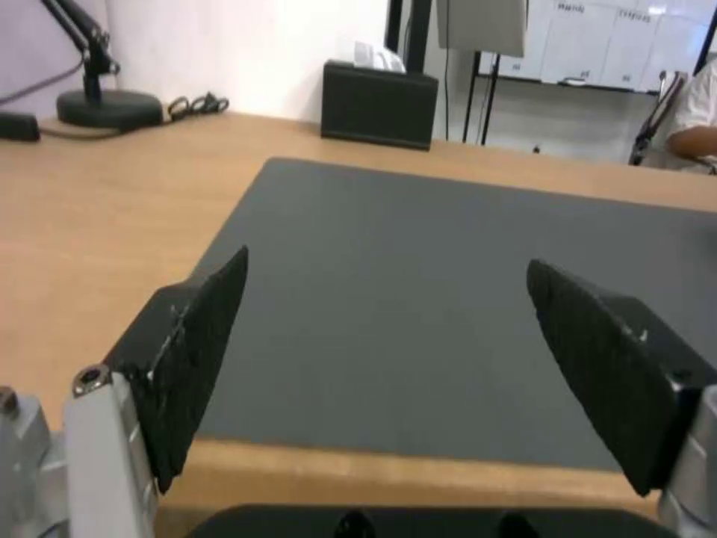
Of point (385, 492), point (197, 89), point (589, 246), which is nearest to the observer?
point (385, 492)

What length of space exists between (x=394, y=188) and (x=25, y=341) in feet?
1.251

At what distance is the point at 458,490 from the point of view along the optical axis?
6.73 inches

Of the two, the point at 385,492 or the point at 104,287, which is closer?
the point at 385,492

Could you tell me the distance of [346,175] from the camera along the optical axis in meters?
0.495

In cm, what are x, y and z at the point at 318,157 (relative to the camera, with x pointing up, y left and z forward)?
(13.2, 6.2, 56.7)

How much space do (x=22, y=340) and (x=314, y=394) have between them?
0.170 m

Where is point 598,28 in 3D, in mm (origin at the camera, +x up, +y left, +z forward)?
(1326, -1757, 2620)

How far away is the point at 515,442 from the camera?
19.1 centimetres

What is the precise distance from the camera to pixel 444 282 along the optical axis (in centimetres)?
30.7

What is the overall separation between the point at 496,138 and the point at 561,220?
279.7cm

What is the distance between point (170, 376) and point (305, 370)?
133 mm

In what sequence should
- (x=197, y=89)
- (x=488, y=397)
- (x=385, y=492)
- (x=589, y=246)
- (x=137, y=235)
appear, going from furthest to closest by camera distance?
1. (x=197, y=89)
2. (x=589, y=246)
3. (x=137, y=235)
4. (x=488, y=397)
5. (x=385, y=492)

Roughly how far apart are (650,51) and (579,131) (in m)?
0.586

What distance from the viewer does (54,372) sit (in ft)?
0.625

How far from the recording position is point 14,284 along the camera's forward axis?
0.243 m

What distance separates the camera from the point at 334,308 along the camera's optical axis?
0.858 ft

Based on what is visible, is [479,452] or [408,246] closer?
[479,452]

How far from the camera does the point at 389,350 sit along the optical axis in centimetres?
23.5

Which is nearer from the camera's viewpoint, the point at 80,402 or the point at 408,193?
the point at 80,402

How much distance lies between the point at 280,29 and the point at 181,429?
74.8 cm

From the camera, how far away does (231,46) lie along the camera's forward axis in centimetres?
72.5

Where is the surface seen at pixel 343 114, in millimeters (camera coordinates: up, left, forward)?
(207, 27, 644)
